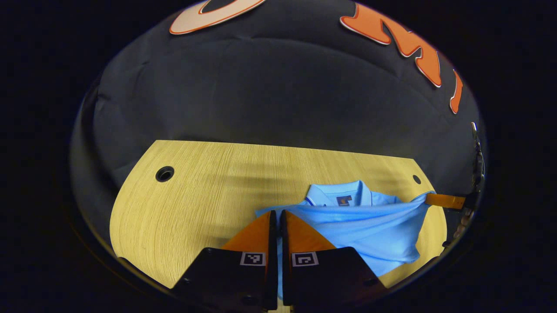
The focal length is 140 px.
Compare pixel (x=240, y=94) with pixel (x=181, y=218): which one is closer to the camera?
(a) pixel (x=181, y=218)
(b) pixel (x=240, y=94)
a
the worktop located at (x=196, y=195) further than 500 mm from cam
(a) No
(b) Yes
a
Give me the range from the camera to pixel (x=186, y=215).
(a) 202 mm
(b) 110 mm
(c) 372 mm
a
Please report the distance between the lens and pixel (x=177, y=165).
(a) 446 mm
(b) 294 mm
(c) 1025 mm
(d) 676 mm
b
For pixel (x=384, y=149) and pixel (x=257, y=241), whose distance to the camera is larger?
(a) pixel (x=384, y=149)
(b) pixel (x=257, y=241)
a
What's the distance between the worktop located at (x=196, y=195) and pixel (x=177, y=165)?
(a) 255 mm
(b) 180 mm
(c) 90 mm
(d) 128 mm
d
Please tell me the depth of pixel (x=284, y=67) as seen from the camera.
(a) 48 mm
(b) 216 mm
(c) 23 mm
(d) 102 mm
b
